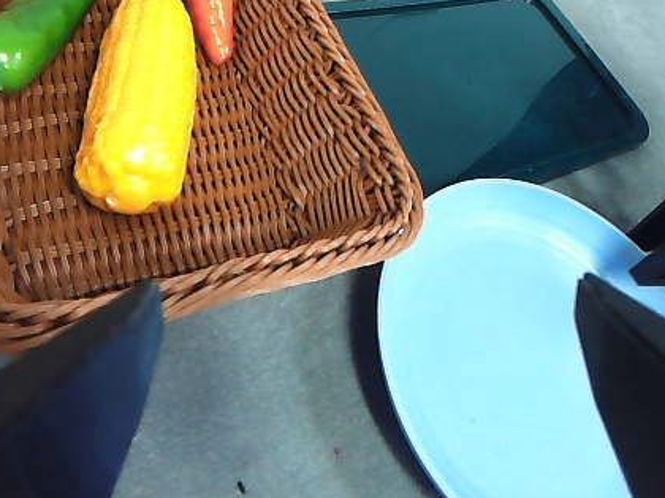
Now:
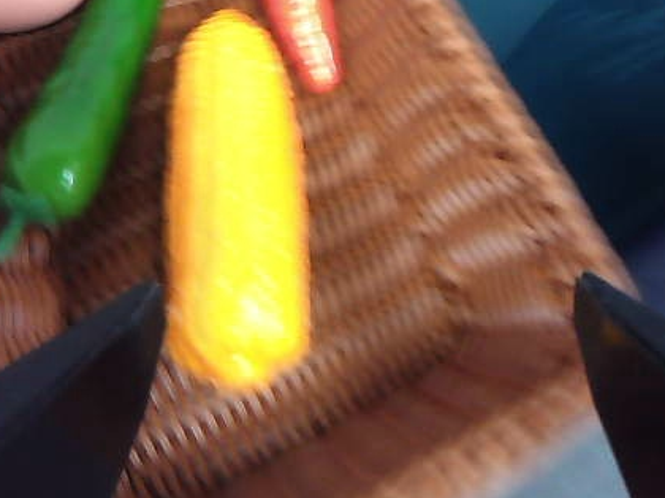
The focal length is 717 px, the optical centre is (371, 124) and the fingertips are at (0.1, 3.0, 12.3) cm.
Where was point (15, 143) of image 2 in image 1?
out of view
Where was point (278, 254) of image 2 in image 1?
[172, 122]
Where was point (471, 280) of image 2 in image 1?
[308, 198]
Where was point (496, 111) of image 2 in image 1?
[342, 71]
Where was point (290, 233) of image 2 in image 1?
[182, 112]
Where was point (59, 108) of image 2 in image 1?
[19, 12]
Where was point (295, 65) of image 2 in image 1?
[201, 38]
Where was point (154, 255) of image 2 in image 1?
[67, 141]
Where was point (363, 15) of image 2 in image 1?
[255, 14]
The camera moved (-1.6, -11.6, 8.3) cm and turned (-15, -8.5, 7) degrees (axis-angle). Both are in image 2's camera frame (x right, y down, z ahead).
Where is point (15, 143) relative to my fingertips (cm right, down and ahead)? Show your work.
Same point in image 1: out of view, so can't triangulate
Depth by eye ≈ 23.9 cm
Right of the camera = (x - centre x) * depth / focal length = (15 - 371) * 23.9 / 717 = -11.9 cm
Down from the camera = (y - centre y) * depth / focal length = (143 - 124) * 23.9 / 717 = 0.6 cm
From the fingertips = (right, down, depth) - fingertips = (-11.9, 0.6, 23.9) - (0.1, 3.0, 12.3) = (-12.0, -2.4, 11.6) cm
If I closed now, would that point be between the fingertips? no
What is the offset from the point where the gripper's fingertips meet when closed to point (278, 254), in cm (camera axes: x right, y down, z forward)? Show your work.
Same point in image 1: (172, 122)
Lens distortion: small
Without the rotation = (172, 122) rotated by (15, 8.5, -7) degrees = (268, -49)
Disparity in y = -49 - 254 = -303 px
Pixels from centre = -49 - 124 = -173 px
Depth = (focal length * move down - pixels from centre * move ahead) / disparity = (717 * (-11.6) - (-173) * 8.3) / (-303) = (-8317.2 - (-1435.9)) / (-303) = -6881.3 / (-303) = 22.7 cm
Right of the camera = (x - centre x) * depth / focal length = (278 - 371) * 22.7 / 717 = -2.9 cm
Down from the camera = (y - centre y) * depth / focal length = (254 - 124) * 22.7 / 717 = 4.1 cm
From the fingertips = (right, down, depth) - fingertips = (-2.9, 4.1, 22.7) - (0.1, 3.0, 12.3) = (-3.0, 1.1, 10.4) cm
If I closed now, would that point be between the fingertips? no
